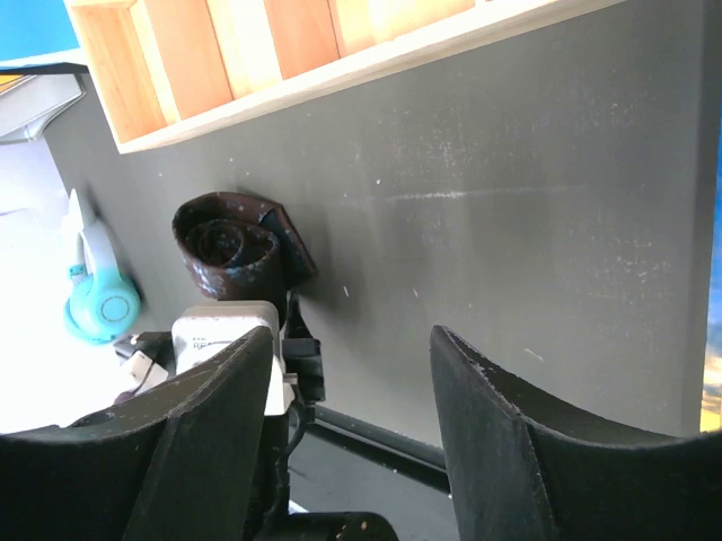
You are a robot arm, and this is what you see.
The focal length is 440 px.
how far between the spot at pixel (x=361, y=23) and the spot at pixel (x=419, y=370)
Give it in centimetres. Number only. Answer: 21.3
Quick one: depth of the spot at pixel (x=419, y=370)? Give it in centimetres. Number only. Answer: 30.1
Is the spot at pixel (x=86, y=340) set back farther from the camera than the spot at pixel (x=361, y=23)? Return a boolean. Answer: true
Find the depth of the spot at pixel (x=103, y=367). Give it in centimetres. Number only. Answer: 78.2
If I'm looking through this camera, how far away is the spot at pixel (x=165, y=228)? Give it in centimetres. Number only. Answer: 47.6
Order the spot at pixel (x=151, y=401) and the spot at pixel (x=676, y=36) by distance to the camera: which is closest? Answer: spot at pixel (x=151, y=401)
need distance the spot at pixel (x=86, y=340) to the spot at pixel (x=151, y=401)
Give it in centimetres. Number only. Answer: 61.5
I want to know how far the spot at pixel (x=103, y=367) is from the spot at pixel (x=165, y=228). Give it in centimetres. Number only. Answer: 45.0
